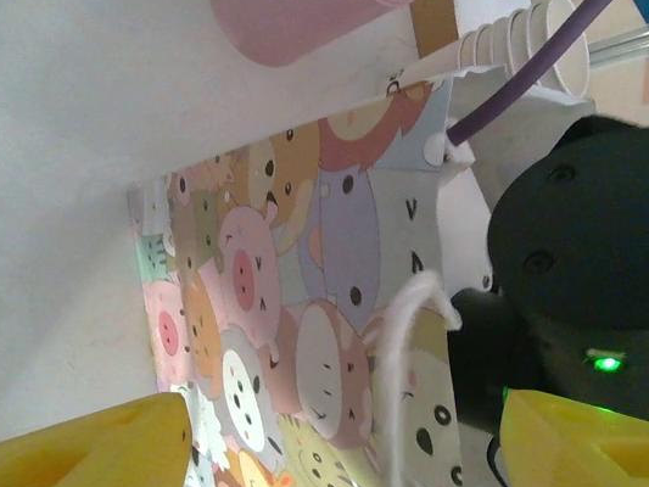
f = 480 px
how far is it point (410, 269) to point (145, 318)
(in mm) 256 millimetres
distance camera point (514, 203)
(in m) 0.119 metres
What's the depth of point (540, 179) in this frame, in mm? 119 millimetres
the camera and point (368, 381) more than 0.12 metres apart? yes
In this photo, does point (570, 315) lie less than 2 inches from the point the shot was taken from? no
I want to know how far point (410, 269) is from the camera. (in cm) 13.8 centimetres
